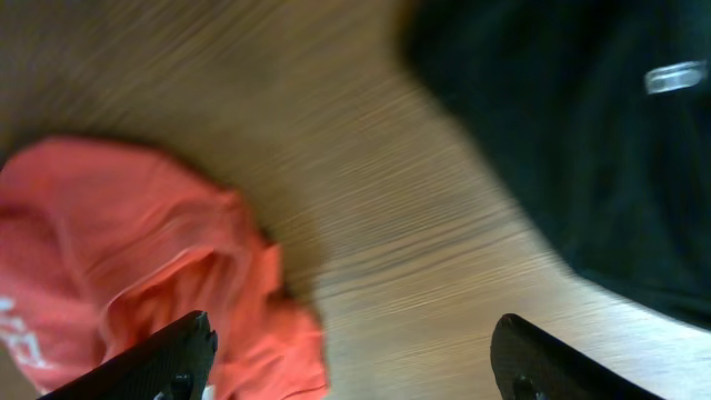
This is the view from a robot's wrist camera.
Which is closer to the camera if you compare the point at (286, 308) and the point at (216, 157)? Reply in plain English.
That's the point at (216, 157).
How far away does the point at (117, 42) sit from the point where this was shot? Report lengths in inches. Reply in plain English.
Around 7.5 in.
What distance is there between the point at (57, 160) and the point at (117, 42)? Report lengths in inches. Reply in plain English.
Straight line: 3.1 in.
Is the point at (552, 211) out past 10 in from the camera? Return a boolean.
False
What's the depth to the point at (57, 160)? Report lengths in inches. Reply in plain English.
8.2 in.
Between the point at (380, 176) and the point at (552, 211), how far is it? Report lengths in inches. Reply in plain English.
My estimate is 3.6 in.
